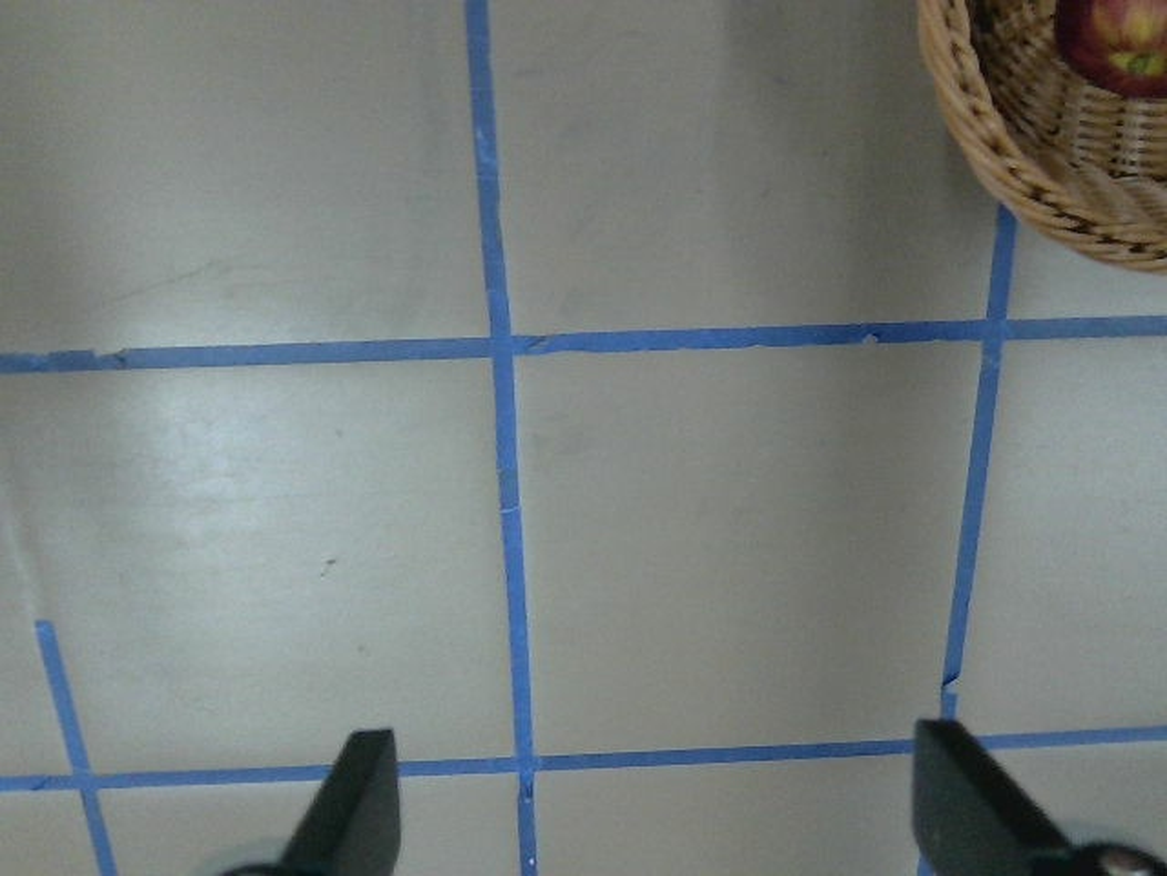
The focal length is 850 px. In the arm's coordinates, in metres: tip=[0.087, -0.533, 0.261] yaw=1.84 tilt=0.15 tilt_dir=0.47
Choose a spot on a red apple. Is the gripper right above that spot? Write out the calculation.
Red apple: at (1113, 41)
Spot straight below the gripper: (599, 427)
Offset right in the picture: about 0.208 m
Offset up in the picture: about 0.164 m
Picture right, in the arm's axes = (cos(yaw), sin(yaw)) = (cos(1.84), sin(1.84)) = (-0.266, 0.964)
Picture up, in the arm's axes = (-sin(yaw), cos(yaw)) = (-0.964, -0.266)
Move = offset right * picture right + offset up * picture up = 0.208 * (-0.266, 0.964) + 0.164 * (-0.964, -0.266) = (-0.213, 0.157) m
Goal = tip + move = (0.087, -0.533) + (-0.213, 0.157) = (-0.126, -0.376) m
Distance to move = sqrt((-0.213)^2 + 0.157^2) = 0.265 m
Lined up (within 0.02 m)? 0.265 >= 0.02, so no
